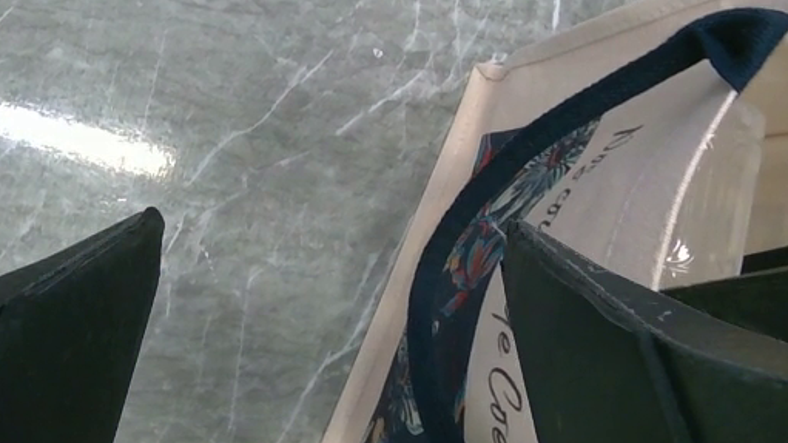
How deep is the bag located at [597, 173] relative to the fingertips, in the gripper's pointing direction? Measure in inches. 2.3 inches
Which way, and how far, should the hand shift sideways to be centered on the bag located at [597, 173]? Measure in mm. Right 96 millimeters
